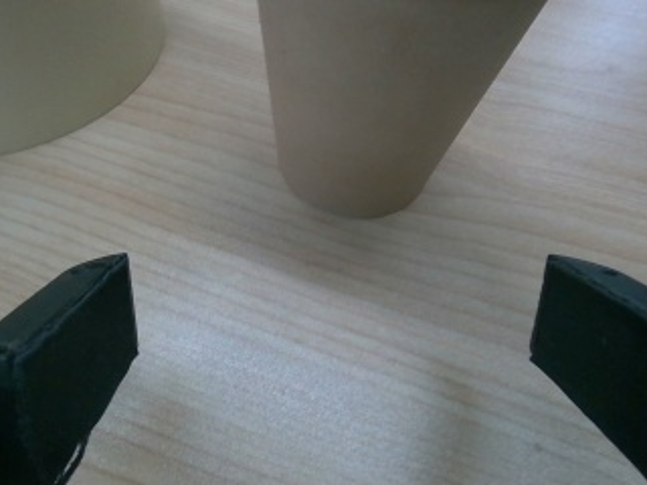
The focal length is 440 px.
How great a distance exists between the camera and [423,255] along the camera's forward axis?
0.140 metres

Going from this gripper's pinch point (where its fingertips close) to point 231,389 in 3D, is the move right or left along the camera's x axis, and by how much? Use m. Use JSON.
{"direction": "left", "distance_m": 0.025}

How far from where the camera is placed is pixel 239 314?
0.124 metres

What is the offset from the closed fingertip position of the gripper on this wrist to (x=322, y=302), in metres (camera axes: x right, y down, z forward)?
(-0.002, 0.011, 0.015)

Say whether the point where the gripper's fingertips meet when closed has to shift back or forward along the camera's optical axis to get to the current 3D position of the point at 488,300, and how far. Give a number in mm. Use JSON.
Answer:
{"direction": "forward", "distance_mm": 21}

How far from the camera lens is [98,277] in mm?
73

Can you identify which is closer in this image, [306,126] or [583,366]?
[583,366]

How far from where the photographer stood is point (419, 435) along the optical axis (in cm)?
11.2

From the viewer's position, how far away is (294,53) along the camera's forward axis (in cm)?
9.5

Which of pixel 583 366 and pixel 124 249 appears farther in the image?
pixel 124 249

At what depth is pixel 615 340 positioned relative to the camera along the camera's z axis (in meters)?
0.072

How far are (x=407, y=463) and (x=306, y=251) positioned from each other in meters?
0.064

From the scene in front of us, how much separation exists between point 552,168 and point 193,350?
0.140 meters

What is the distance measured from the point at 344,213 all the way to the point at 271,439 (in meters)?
0.070

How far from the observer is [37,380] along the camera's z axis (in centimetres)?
5.7

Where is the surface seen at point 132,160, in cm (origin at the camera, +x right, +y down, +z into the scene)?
(-6.7, -2.9, 14.8)

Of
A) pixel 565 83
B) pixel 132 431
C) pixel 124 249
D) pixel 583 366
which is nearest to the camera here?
pixel 583 366

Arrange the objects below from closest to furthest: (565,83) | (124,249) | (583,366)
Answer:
1. (583,366)
2. (124,249)
3. (565,83)

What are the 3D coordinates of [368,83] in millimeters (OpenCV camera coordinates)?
(9, -33, 93)

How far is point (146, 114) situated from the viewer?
160mm

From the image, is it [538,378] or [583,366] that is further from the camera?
[538,378]

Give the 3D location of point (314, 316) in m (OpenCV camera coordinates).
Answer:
(-0.003, 0.021, 0.125)

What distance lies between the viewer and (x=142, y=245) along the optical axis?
0.132m

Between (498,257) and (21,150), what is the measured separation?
165 mm

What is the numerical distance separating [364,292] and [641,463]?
0.242 ft

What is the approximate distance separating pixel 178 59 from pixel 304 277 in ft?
0.371

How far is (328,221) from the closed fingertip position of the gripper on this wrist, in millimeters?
33
